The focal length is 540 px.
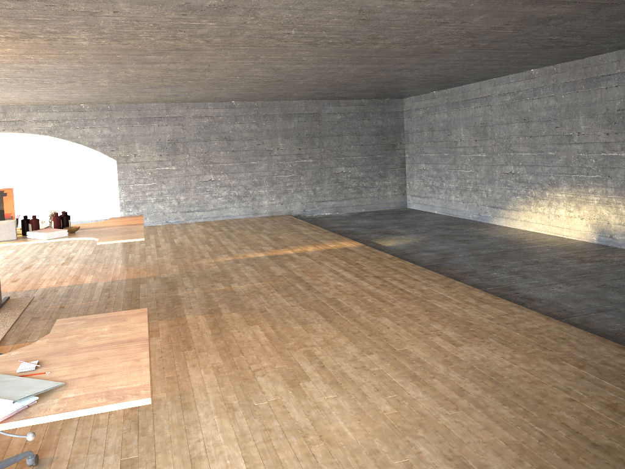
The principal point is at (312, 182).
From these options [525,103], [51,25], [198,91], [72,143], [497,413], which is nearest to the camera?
[497,413]

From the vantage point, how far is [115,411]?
303cm

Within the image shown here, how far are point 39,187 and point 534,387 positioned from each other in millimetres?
10279

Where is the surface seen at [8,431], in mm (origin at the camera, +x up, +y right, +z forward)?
(-1326, -1615, 2866)

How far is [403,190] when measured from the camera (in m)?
12.9

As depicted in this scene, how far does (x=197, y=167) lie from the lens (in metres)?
11.4

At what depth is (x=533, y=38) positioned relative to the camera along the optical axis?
5860 mm

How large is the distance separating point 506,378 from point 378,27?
3.20 metres

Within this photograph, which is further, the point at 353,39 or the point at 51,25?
the point at 353,39

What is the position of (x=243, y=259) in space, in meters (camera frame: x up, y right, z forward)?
(-1.03, -0.92, 7.16)

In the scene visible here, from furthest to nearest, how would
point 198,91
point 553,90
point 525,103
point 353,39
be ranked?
point 198,91
point 525,103
point 553,90
point 353,39

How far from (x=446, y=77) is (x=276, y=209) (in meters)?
4.82

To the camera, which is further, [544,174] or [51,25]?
[544,174]

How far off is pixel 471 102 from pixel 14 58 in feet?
25.0

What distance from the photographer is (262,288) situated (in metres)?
5.61

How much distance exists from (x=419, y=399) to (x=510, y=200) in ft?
22.7

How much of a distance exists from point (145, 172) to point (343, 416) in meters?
9.08

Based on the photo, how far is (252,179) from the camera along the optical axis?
11756 mm

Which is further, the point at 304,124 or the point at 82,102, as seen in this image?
the point at 304,124

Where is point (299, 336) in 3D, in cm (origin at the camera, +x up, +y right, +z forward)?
(-118, -10, 412)

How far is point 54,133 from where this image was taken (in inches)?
414

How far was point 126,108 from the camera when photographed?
10.9 meters

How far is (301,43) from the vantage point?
5572 millimetres
